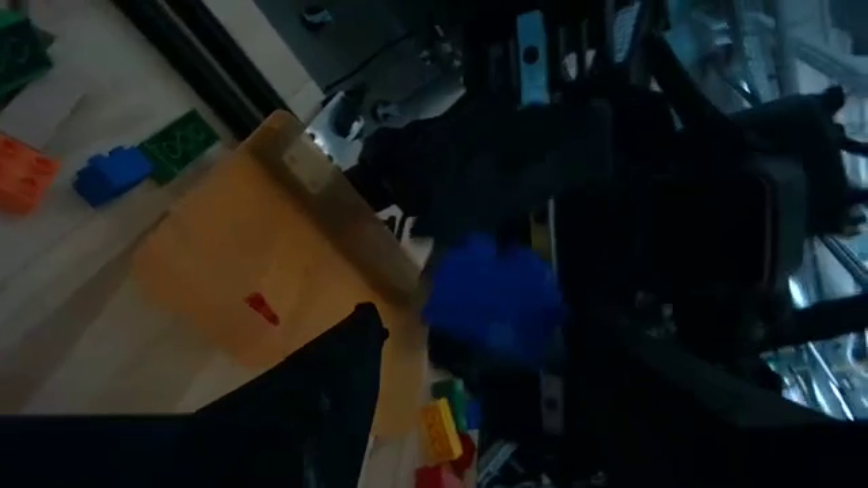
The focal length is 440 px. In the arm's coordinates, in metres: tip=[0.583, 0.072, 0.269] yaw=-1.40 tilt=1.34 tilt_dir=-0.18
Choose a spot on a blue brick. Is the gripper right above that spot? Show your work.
Blue brick: at (118, 170)
Spot straight below the gripper: (477, 324)
Error right in the image ≈ -0.066 m
Error up in the image ≈ 0.170 m
Image right, in the arm's axes = (cos(yaw), sin(yaw)) = (cos(-1.40), sin(-1.40)) = (0.170, -0.985)
Image up, in the arm's axes = (-sin(yaw), cos(yaw)) = (0.985, 0.170)
Move = error right × image right + error up × image up = -0.066 × (0.170, -0.985) + 0.170 × (0.985, 0.170) = (0.156, 0.094) m
Target = tip + move = (0.583, 0.072) + (0.156, 0.094) = (0.739, 0.166) m
Distance to move = √(0.156² + 0.094²) = 0.182 m
Lined up (within 0.02 m)? 0.182 ≥ 0.02, so no
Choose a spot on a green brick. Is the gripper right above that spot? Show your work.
Green brick: at (172, 148)
Spot straight below the gripper: (477, 324)
Error right in the image ≈ -0.050 m
Error up in the image ≈ 0.225 m
Image right, in the arm's axes = (cos(yaw), sin(yaw)) = (cos(-1.40), sin(-1.40)) = (0.170, -0.985)
Image up, in the arm's axes = (-sin(yaw), cos(yaw)) = (0.985, 0.170)
Move = error right × image right + error up × image up = -0.050 × (0.170, -0.985) + 0.225 × (0.985, 0.170) = (0.213, 0.088) m
Target = tip + move = (0.583, 0.072) + (0.213, 0.088) = (0.796, 0.160) m
Distance to move = √(0.213² + 0.088²) = 0.230 m
Lined up (within 0.02 m)? 0.230 ≥ 0.02, so no
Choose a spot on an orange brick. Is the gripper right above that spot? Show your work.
Orange brick: at (29, 168)
Spot straight below the gripper: (477, 324)
Error right in the image ≈ -0.097 m
Error up in the image ≈ 0.143 m
Image right, in the arm's axes = (cos(yaw), sin(yaw)) = (cos(-1.40), sin(-1.40)) = (0.170, -0.985)
Image up, in the arm's axes = (-sin(yaw), cos(yaw)) = (0.985, 0.170)
Move = error right × image right + error up × image up = -0.097 × (0.170, -0.985) + 0.143 × (0.985, 0.170) = (0.124, 0.120) m
Target = tip + move = (0.583, 0.072) + (0.124, 0.120) = (0.707, 0.192) m
Distance to move = √(0.124² + 0.120²) = 0.173 m
Lined up (within 0.02 m)? 0.173 ≥ 0.02, so no
